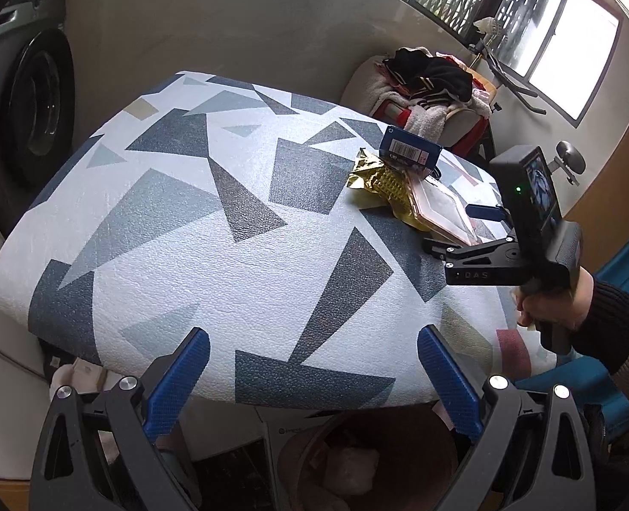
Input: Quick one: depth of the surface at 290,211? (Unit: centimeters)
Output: 25.7 centimeters
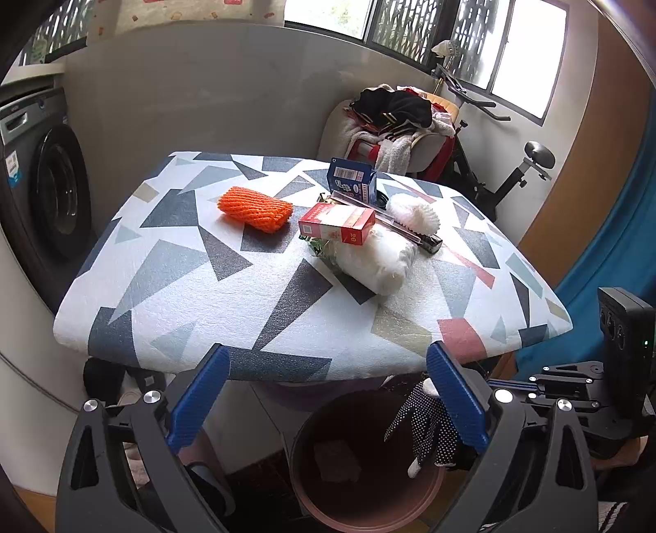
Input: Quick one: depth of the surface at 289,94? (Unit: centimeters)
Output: 103.2 centimeters
